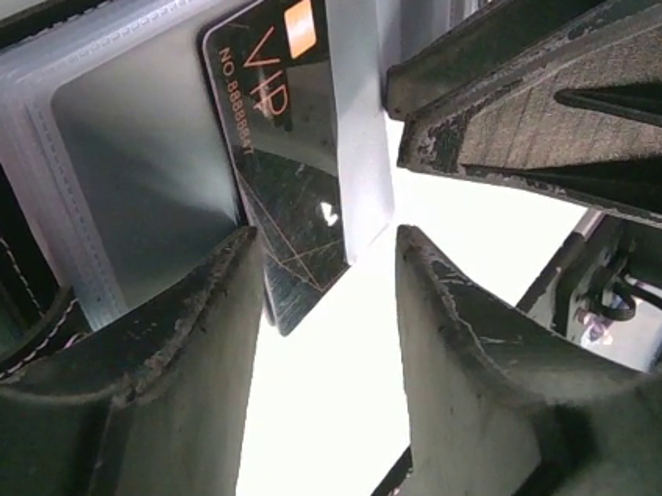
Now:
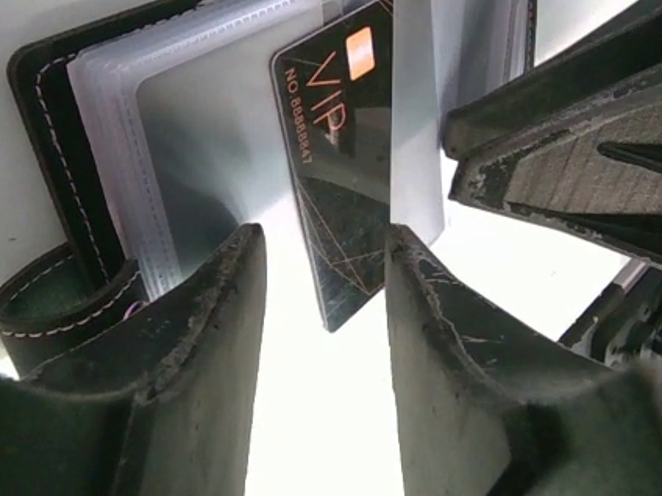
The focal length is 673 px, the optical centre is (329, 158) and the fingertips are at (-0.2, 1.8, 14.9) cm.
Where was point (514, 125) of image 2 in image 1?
[462, 78]
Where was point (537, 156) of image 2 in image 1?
[490, 112]
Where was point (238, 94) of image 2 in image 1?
[167, 89]
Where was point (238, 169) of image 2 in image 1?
[174, 172]
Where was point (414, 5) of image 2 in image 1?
out of view
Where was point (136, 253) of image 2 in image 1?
[70, 279]
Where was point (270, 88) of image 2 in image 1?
[203, 77]
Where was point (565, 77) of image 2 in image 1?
[513, 19]
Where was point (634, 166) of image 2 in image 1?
[594, 112]
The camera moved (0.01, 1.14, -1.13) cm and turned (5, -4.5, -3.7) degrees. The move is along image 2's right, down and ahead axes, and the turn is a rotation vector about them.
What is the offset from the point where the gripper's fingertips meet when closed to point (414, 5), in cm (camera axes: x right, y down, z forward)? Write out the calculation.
In image 1: out of view, so can't triangulate
Depth by eye ≈ 16.8 cm
Right of the camera = (x - centre x) × depth / focal length = (414 - 329) × 16.8 / 673 = 2.1 cm
Down from the camera = (y - centre y) × depth / focal length = (5 - 158) × 16.8 / 673 = -3.8 cm
From the fingertips = (right, down, depth) - fingertips = (2.1, -3.8, 16.8) - (-0.2, 1.8, 14.9) = (2.3, -5.6, 1.9) cm
If I closed now, would that point be between the fingertips? no
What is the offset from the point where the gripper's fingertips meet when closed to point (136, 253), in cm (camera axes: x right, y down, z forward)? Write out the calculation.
In image 1: (70, 279)
Lens distortion: small
Without the rotation = (70, 279) rotated by (-5, 4.5, 3.7) degrees = (116, 321)
Parallax in y = 321 - 253 = 68 px
Pixels from centre = 321 - 158 = 163 px
Depth = (focal length × move down - pixels from centre × move ahead) / parallax = (673 × 1.14 - 163 × (-1.13)) / 68 = (767.22 - (-184.19)) / 68 = 951.41 / 68 = 14.0 cm
Right of the camera = (x - centre x) × depth / focal length = (136 - 329) × 14.0 / 673 = -4.0 cm
Down from the camera = (y - centre y) × depth / focal length = (253 - 158) × 14.0 / 673 = 2.0 cm
From the fingertips = (right, down, depth) - fingertips = (-4.0, 2.0, 14.0) - (-0.2, 1.8, 14.9) = (-3.8, 0.2, -0.9) cm
If I closed now, would that point be between the fingertips? maybe
